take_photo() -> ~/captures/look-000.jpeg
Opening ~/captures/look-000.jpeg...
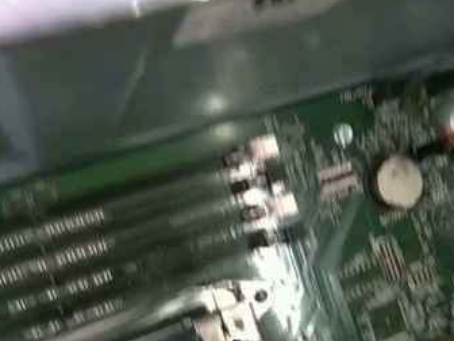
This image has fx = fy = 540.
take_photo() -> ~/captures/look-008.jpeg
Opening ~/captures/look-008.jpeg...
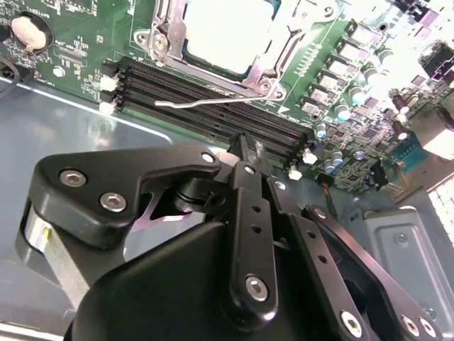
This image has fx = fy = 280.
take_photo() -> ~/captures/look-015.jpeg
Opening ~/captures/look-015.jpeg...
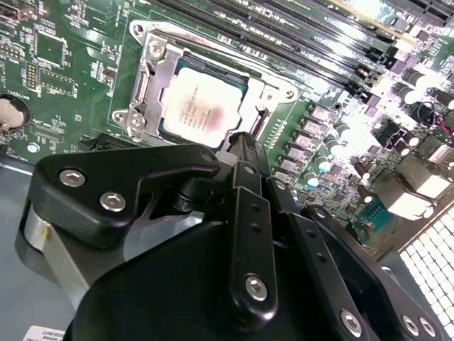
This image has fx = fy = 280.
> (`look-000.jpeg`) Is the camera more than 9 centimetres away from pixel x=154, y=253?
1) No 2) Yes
2
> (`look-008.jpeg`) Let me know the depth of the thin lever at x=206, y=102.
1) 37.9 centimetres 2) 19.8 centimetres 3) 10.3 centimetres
2
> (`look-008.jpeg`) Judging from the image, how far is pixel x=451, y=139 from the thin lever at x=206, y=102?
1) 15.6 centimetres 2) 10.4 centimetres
1
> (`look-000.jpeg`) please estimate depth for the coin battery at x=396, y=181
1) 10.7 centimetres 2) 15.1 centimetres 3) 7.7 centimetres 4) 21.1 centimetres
4
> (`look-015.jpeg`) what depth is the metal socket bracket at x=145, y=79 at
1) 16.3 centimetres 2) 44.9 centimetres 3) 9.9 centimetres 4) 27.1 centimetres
1
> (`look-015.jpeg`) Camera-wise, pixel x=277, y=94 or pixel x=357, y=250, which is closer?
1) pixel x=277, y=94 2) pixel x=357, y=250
2
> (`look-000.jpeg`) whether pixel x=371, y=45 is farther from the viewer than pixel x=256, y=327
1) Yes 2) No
2
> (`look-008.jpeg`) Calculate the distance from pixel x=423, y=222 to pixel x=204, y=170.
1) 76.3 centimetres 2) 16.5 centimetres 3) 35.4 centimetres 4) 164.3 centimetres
2
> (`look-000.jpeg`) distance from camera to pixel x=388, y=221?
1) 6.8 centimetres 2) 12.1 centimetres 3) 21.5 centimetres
3
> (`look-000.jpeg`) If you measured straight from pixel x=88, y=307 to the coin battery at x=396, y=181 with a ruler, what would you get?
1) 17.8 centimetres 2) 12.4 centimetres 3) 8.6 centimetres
2
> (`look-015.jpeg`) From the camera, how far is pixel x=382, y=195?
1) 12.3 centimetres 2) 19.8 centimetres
2
